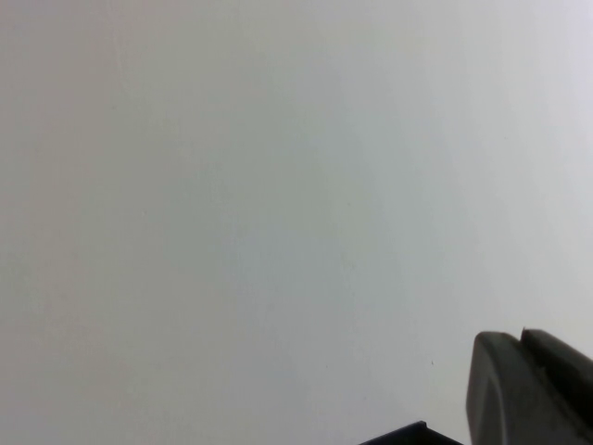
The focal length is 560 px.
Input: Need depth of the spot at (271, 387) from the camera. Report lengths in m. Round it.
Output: 0.54 meters
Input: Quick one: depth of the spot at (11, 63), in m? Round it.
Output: 0.47 meters
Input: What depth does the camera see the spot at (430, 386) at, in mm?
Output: 584 millimeters
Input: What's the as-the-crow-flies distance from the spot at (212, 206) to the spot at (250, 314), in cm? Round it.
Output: 11 centimeters
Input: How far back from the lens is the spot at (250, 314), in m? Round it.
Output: 0.53 meters
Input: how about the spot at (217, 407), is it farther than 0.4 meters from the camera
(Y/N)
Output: Y
